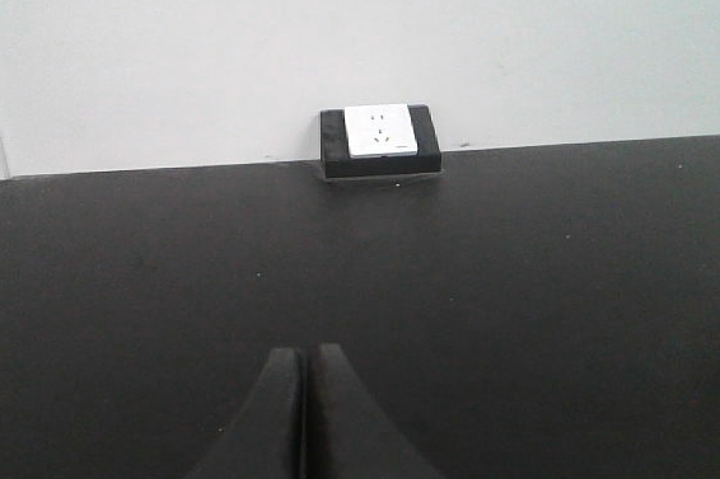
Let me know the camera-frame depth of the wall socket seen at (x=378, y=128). about 80.8 centimetres
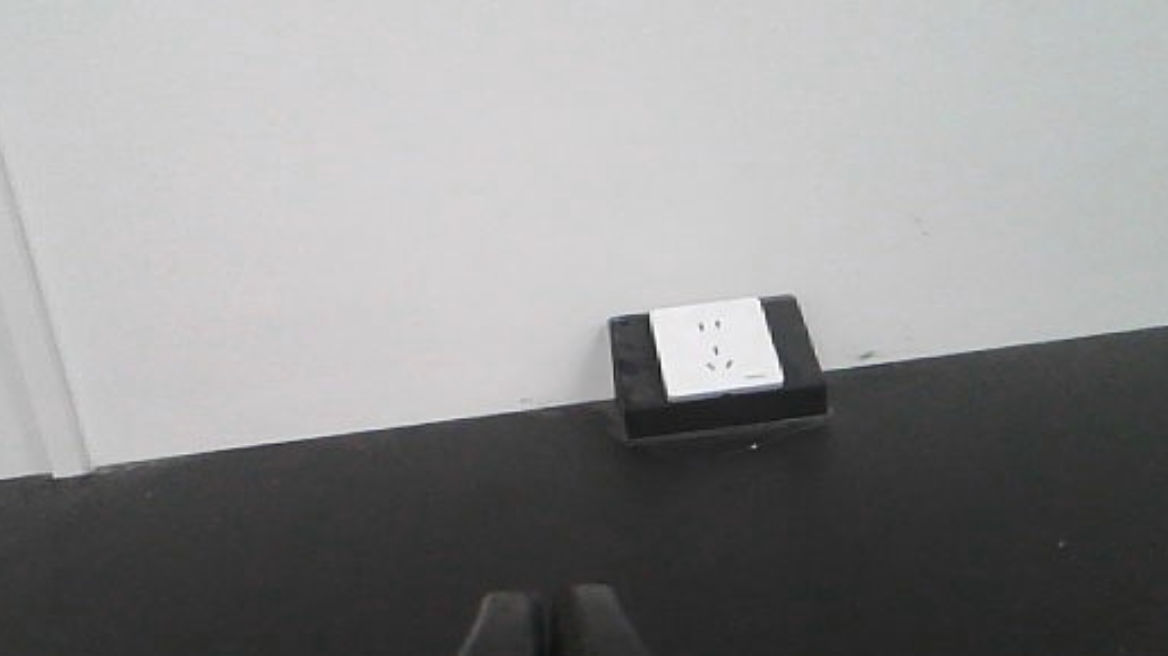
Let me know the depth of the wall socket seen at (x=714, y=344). about 83.0 centimetres
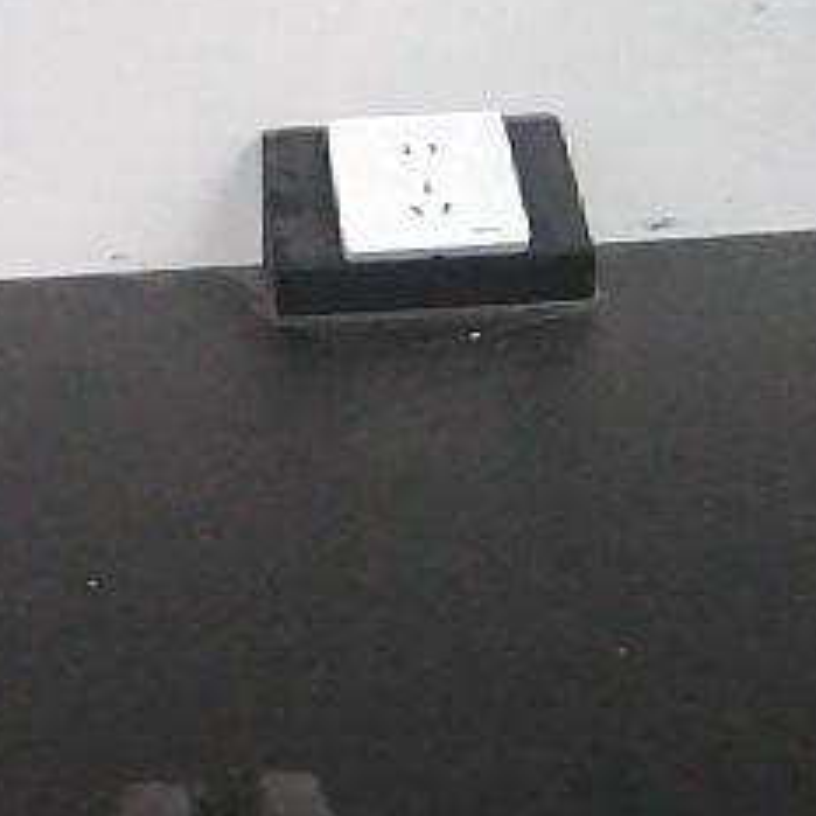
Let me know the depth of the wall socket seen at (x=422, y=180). about 80.9 centimetres
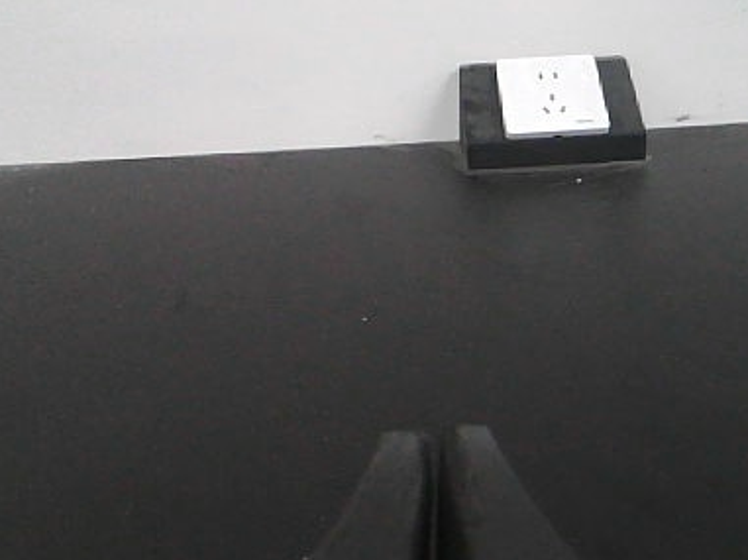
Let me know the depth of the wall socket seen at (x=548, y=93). about 80.8 centimetres
